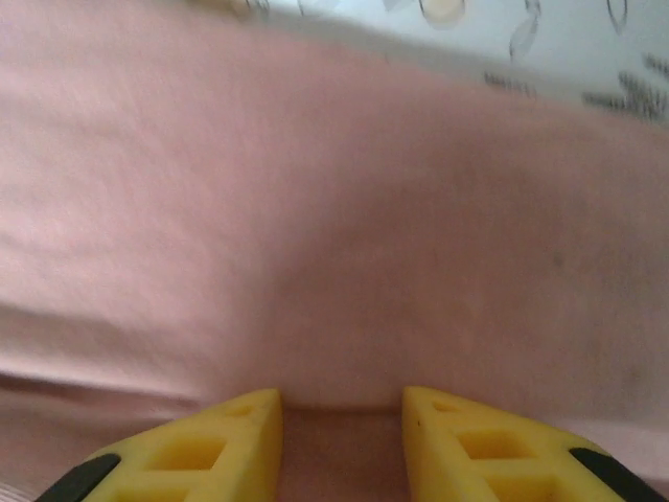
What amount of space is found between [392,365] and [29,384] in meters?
0.091

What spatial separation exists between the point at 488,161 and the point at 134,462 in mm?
86

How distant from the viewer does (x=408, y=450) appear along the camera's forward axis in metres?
0.087

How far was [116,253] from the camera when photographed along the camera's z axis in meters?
0.096

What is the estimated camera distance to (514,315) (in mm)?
92

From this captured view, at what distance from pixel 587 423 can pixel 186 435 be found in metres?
0.088

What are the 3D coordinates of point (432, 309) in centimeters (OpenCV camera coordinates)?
(2.1, 1.3, 9.2)

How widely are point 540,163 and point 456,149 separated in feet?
0.061

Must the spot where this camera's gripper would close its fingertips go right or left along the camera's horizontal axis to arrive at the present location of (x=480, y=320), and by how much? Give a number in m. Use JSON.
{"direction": "right", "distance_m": 0.031}

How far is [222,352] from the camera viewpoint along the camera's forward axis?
0.323 feet

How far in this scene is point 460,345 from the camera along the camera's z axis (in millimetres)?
93

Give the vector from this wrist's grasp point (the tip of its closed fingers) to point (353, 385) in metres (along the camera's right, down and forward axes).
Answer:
(0.003, -0.005, 0.000)

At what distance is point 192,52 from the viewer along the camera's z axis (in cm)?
8.7

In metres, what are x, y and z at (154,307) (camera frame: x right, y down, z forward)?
(-0.044, 0.014, 0.098)

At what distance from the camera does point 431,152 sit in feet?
0.289

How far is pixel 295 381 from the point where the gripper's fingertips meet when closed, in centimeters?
1.2

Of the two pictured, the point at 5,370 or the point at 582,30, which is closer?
the point at 582,30

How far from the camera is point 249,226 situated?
93 mm

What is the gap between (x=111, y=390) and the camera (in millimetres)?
102

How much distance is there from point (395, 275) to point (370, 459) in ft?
0.146

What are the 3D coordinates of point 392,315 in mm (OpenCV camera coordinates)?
(12, 15, 92)

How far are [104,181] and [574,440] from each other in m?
0.107

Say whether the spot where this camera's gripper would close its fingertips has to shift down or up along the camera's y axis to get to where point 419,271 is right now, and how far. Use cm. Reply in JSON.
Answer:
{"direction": "up", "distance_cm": 3.1}
